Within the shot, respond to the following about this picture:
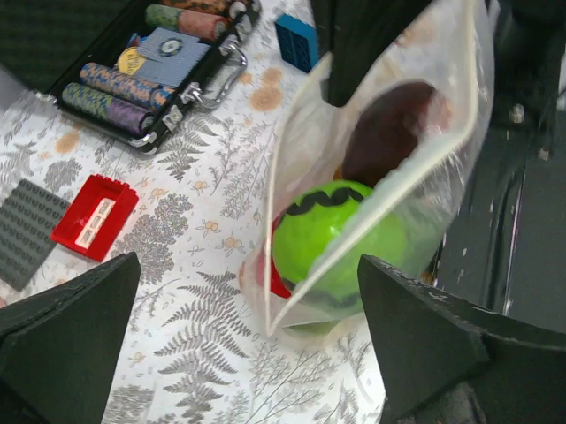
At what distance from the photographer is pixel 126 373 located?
0.381 meters

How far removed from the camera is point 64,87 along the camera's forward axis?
564 mm

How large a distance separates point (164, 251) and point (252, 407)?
199 millimetres

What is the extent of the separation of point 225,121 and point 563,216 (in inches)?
15.42

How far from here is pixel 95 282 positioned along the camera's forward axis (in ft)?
0.346

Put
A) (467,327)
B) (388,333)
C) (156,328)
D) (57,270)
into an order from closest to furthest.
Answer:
(467,327)
(388,333)
(156,328)
(57,270)

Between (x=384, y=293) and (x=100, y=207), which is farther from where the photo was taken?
(x=100, y=207)

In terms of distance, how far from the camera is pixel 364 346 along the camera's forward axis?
0.356m

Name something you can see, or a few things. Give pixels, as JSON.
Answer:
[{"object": "glossy green melon", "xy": [325, 238]}]

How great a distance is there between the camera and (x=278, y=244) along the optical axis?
0.224 metres

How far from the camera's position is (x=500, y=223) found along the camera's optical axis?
0.385 metres

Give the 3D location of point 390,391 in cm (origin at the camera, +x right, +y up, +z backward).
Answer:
(3.2, -5.5, -11.7)

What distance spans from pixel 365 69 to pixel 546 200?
0.291 meters

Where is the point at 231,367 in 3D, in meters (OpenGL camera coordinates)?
(-0.051, -0.152, -0.367)

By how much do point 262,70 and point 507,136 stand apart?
32.1 centimetres

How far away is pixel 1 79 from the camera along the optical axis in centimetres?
63.3

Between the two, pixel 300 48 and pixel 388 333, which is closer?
pixel 388 333

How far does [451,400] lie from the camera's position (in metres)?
0.082
